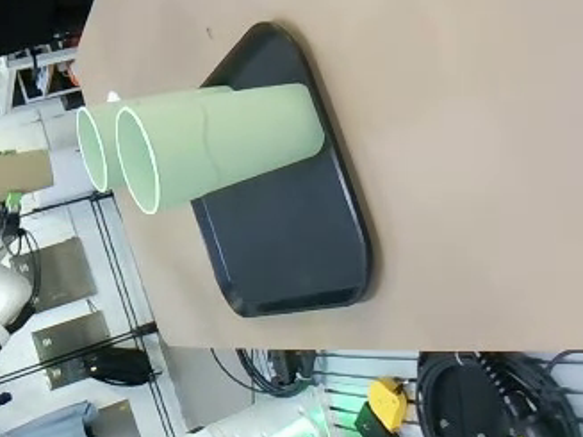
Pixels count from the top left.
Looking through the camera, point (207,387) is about 373.9 cm away.
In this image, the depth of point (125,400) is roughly 399.0 cm.
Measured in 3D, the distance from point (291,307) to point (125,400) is 365.5 cm.
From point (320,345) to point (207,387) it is 324.5 cm.
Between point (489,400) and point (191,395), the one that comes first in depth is point (489,400).
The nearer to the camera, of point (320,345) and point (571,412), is point (571,412).
